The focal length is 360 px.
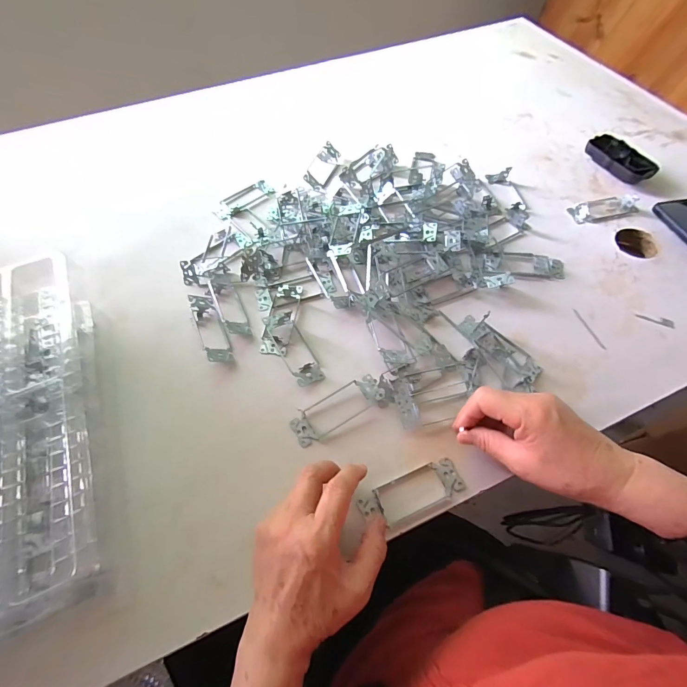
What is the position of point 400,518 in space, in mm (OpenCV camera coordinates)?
(56, 171, 350)

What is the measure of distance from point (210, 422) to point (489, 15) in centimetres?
213.9

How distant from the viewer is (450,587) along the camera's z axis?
0.382 m

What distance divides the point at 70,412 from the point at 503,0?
2.198m

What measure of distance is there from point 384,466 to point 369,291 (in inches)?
8.14

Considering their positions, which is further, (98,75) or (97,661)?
(98,75)

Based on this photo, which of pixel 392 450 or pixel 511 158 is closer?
pixel 392 450

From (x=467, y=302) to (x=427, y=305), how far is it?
0.054 m

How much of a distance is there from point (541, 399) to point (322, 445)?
21.9 centimetres

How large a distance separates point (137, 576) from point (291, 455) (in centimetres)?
17.3

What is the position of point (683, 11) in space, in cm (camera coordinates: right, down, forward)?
(96.9, -94.4, 102.1)

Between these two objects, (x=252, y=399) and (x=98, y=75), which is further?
(x=98, y=75)

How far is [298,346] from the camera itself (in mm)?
448

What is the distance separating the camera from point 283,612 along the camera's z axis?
0.897 feet

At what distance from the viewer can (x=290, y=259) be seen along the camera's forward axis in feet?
1.690

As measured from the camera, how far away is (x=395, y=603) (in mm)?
386

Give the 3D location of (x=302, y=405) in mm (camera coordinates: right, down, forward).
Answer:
(-46, 71, 406)

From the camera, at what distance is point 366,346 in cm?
44.0

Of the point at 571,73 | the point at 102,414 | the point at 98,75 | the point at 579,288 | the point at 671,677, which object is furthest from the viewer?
the point at 98,75

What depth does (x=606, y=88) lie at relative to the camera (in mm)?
720

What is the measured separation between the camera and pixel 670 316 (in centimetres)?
45.3

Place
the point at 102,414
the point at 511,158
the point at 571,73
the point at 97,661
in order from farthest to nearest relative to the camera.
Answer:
the point at 571,73 > the point at 511,158 > the point at 102,414 > the point at 97,661

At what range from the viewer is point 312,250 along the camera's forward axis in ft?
1.638
